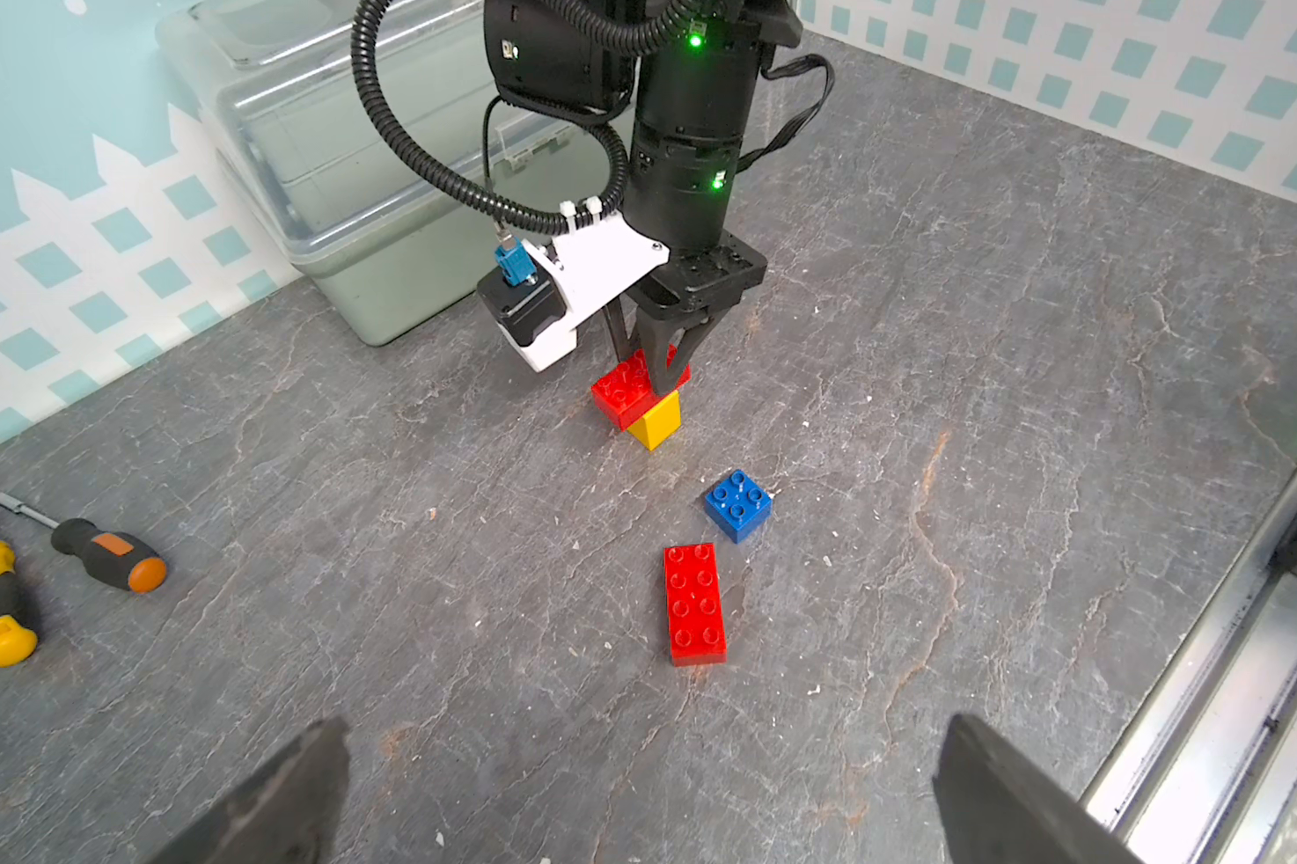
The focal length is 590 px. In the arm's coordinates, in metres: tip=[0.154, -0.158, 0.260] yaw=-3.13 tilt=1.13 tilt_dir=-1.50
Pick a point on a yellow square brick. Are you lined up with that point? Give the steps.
Yellow square brick: at (655, 430)
Going straight down, the gripper lands at: (705, 862)
Offset right in the picture ≈ -0.017 m
Offset up in the picture ≈ 0.235 m
Picture right, in the arm's axes = (cos(yaw), sin(yaw)) = (cos(-3.13), sin(-3.13)) = (-1.000, -0.012)
Picture up, in the arm's axes = (-sin(yaw), cos(yaw)) = (0.012, -1.000)
Move = offset right × picture right + offset up × picture up = -0.017 × (-1.000, -0.012) + 0.235 × (0.012, -1.000) = (0.020, -0.235) m
Goal = tip + move = (0.154, -0.158) + (0.020, -0.235) = (0.174, -0.393) m
Distance to move = √(0.020² + (-0.235)²) = 0.236 m
Lined up (within 0.02 m)? 0.236 ≥ 0.02, so no
